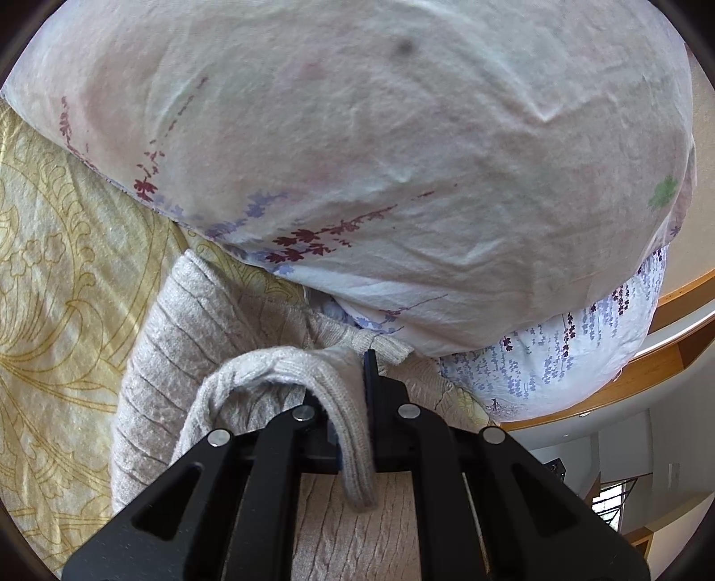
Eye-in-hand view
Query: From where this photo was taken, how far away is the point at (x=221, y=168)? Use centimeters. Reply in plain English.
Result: From where the picture was taken, the point at (x=221, y=168) is about 6.1 centimeters away.
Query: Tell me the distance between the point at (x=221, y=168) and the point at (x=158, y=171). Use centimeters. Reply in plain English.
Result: The estimated distance from the point at (x=158, y=171) to the point at (x=221, y=168) is 2.4 centimeters.
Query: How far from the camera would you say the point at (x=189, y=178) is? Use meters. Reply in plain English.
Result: The distance from the camera to the point at (x=189, y=178) is 0.064 meters.
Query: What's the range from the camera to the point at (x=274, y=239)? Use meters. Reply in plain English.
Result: From where the picture was taken, the point at (x=274, y=239) is about 0.097 meters away.
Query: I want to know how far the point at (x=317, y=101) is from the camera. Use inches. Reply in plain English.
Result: The camera sees the point at (x=317, y=101) at a depth of 1.8 inches.
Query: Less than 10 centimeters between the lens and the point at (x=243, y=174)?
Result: yes
